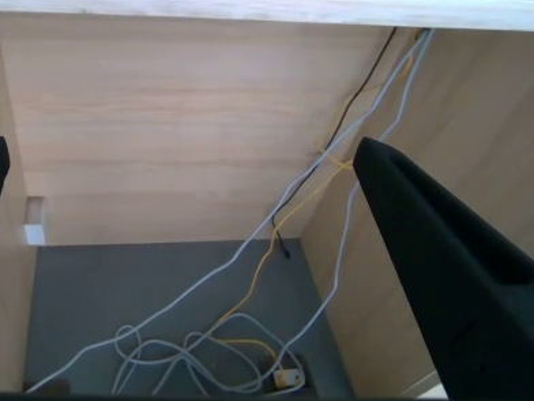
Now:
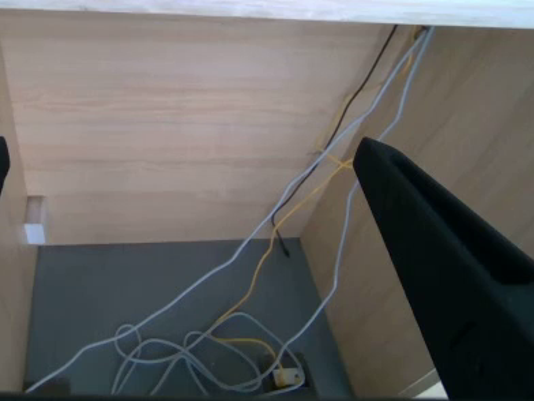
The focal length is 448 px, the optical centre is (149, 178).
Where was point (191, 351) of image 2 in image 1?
[191, 352]
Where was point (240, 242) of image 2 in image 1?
[240, 242]
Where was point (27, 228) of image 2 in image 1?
[27, 229]
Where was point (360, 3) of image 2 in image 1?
[362, 5]
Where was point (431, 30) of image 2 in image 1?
[431, 32]
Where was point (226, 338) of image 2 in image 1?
[227, 340]
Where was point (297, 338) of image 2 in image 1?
[298, 339]
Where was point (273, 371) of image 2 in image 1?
[273, 372]
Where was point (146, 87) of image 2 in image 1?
[146, 88]
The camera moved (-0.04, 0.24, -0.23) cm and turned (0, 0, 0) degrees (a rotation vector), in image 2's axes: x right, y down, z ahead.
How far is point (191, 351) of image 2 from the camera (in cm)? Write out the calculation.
In image 1: (191, 352)
Lens distortion: small
Corrected for the turn = (191, 352) rotated by (0, 0, 0) degrees = (191, 352)
Shift in y = 352 - 351 = 1 px, too small to triangulate
Estimated depth ≈ 101.6 cm
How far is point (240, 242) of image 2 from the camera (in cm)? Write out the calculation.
In image 1: (240, 242)
Lens distortion: small
Corrected for the turn = (240, 242) rotated by (0, 0, 0) degrees = (240, 242)
Shift in x = 240 - 240 = 0 px, too small to triangulate
Estimated depth ≈ 118.9 cm
